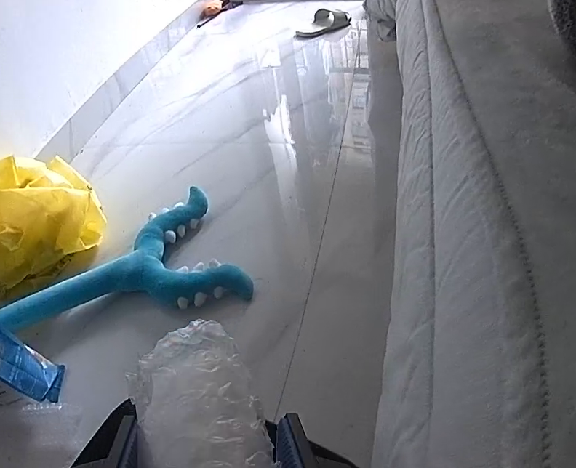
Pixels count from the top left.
Question: Let me check the distance from the spot at pixel (356, 72) to the spot at pixel (522, 78).
A. 64 inches B. 16 inches C. 40 inches D. 25 inches
Answer: C

Question: Depth reading at the spot at pixel (174, 173)?
A. 173 inches B. 82 inches C. 38 inches D. 18 inches
Answer: C

Question: Tell me the distance from the camera to the spot at pixel (356, 72).
A. 49 inches B. 74 inches
Answer: A

Question: Which is farther out, the spot at pixel (522, 78) or the spot at pixel (353, 48)?
A. the spot at pixel (353, 48) B. the spot at pixel (522, 78)
Answer: A

Question: Compute the depth of the spot at pixel (27, 335) in camera coordinates.
A. 40 inches B. 27 inches
Answer: B

